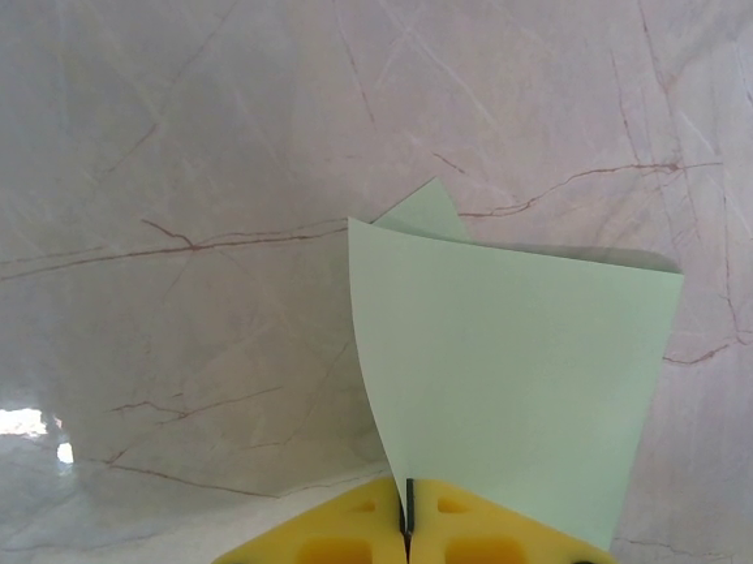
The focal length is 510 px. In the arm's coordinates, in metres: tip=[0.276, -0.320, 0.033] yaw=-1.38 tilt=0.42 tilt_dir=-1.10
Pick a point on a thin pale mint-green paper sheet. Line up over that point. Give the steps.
Thin pale mint-green paper sheet: pixel (511, 364)
Spot straight below the gripper: (382, 468)
Gap right in the picture ≈ 0.028 m
Gap up in the picture ≈ 0.018 m
Picture right, in the arm's axes = (cos(yaw), sin(yaw)) = (cos(-1.38), sin(-1.38)) = (0.190, -0.982)
Picture up, in the arm's axes = (-sin(yaw), cos(yaw)) = (0.982, 0.190)
Move = gap right × picture right + gap up × picture up = 0.028 × (0.190, -0.982) + 0.018 × (0.982, 0.190) = (0.023, -0.024) m
Goal = tip + move = (0.276, -0.320) + (0.023, -0.024) = (0.299, -0.344) m
Distance to move = √(0.023² + (-0.024)²) = 0.033 m
Already lined up (within 0.02 m)? 0.033 ≥ 0.02, so no
